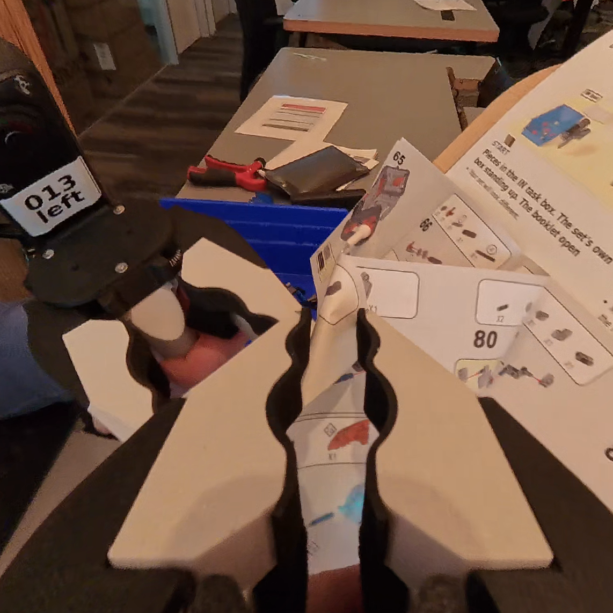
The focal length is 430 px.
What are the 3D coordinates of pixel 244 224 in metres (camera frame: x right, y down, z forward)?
(-0.080, -0.105, 0.601)

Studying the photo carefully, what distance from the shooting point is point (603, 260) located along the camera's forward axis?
197 mm

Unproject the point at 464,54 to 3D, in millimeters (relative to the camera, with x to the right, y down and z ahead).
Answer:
(575, -891, 1635)

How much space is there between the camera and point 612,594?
0.05m

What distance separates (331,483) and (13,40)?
75.5 cm

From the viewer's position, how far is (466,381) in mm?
206

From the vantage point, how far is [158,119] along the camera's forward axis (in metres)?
3.27

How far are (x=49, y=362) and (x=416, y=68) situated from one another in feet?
5.25

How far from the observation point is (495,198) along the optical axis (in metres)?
0.26

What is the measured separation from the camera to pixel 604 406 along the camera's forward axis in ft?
0.55

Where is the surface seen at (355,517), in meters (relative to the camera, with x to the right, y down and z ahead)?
(0.021, 0.089, 0.172)

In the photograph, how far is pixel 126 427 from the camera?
164mm

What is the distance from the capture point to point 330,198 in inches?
29.82

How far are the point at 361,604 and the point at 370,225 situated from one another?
0.25 m

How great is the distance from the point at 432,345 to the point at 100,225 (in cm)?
17.4

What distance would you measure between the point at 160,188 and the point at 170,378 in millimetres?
2493

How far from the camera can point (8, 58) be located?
0.547ft
